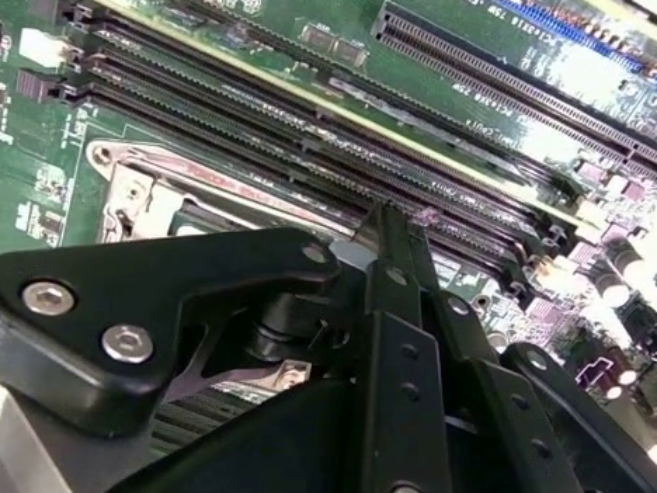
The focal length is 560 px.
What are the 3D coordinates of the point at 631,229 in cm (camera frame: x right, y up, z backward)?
(9.2, 0.5, -16.6)

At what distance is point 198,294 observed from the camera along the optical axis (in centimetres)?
8.7

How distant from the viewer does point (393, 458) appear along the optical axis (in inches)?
2.63

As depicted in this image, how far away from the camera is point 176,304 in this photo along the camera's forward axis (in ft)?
0.270

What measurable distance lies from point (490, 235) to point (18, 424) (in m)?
0.132

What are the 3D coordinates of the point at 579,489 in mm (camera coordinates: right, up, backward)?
(36, -34, -75)

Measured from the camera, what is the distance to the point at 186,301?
84 millimetres

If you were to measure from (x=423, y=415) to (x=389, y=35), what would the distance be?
95 mm

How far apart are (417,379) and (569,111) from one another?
9.3 centimetres

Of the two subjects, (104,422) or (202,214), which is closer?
(104,422)

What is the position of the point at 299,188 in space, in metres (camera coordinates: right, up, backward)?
(-0.008, 0.017, -0.165)

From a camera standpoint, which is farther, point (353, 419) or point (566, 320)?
point (566, 320)

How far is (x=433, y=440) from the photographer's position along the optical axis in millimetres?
73

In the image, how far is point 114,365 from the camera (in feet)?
0.224

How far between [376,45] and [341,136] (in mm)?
25

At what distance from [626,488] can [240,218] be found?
0.397ft

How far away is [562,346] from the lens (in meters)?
0.186

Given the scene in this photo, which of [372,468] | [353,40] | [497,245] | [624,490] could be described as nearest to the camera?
[372,468]

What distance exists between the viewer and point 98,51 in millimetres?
149

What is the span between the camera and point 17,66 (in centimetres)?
15.8

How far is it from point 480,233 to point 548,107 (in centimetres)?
4.1

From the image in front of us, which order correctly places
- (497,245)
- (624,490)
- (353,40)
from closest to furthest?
(624,490) → (353,40) → (497,245)

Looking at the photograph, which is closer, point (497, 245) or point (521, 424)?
point (521, 424)
